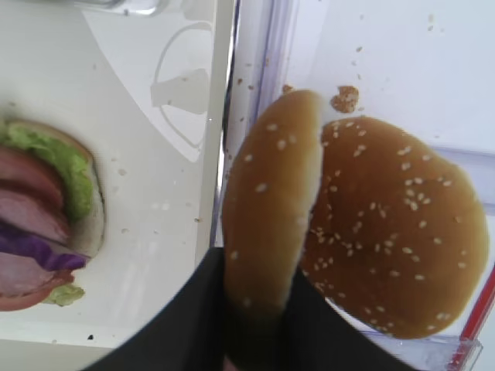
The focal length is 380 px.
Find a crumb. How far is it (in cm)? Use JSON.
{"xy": [344, 102], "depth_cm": 19.6}
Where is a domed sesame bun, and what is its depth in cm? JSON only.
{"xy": [396, 253], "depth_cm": 12.1}
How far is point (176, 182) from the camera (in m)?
0.211
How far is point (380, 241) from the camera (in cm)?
12.2
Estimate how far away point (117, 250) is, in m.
0.228
